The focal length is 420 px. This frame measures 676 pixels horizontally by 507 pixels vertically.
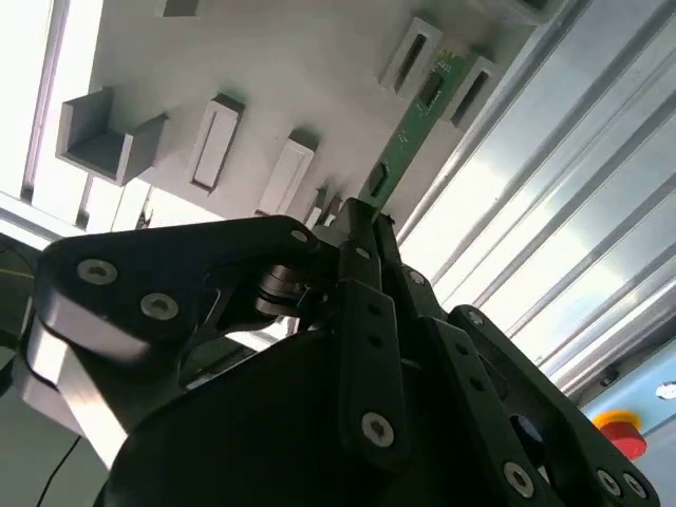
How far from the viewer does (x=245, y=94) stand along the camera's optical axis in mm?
236

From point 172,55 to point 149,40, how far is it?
0.55 inches

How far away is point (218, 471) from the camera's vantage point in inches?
2.23

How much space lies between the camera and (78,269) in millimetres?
73

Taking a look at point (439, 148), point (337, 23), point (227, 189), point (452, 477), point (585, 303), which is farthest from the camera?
point (585, 303)

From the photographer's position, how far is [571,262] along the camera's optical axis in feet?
0.933

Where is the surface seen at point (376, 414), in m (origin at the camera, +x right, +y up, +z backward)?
(0.007, -0.027, -0.068)

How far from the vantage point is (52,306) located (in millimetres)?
69

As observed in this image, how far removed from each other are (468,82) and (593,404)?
0.261 metres

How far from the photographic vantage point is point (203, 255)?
0.302 ft

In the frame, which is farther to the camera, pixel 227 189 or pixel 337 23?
pixel 227 189

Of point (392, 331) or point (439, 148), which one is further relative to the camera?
point (439, 148)

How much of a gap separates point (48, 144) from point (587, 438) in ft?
1.057

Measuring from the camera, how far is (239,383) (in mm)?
71

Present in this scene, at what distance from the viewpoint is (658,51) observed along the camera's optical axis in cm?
21.7

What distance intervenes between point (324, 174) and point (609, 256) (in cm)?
19.9

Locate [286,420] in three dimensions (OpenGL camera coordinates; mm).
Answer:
(-8, -28, -69)

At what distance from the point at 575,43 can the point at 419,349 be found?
0.206m

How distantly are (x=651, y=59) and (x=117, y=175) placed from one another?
0.292 metres

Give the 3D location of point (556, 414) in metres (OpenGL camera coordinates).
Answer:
(0.050, -0.038, -0.095)

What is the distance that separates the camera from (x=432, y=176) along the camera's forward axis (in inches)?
10.02

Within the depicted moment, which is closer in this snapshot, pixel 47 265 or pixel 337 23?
pixel 47 265

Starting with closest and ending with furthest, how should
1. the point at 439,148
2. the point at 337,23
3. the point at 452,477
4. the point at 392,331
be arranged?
1. the point at 452,477
2. the point at 392,331
3. the point at 337,23
4. the point at 439,148
